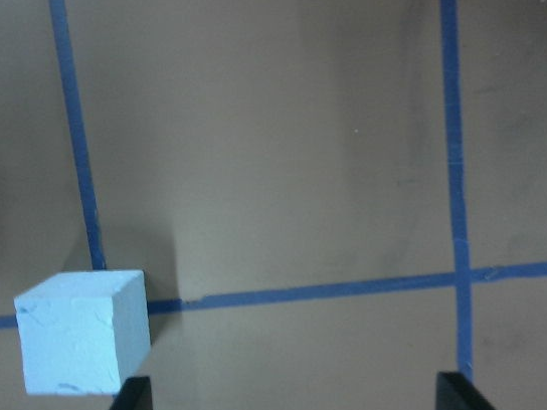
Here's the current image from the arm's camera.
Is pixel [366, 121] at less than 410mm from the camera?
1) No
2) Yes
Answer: 2
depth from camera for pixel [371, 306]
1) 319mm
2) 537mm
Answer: 1
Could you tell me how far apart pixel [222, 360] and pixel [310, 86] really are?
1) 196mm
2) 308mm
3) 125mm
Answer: 1
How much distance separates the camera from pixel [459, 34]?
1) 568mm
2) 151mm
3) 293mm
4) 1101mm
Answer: 3
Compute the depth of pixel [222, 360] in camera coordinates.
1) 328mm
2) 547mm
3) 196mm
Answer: 1
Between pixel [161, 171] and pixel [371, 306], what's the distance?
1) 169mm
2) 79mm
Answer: 1
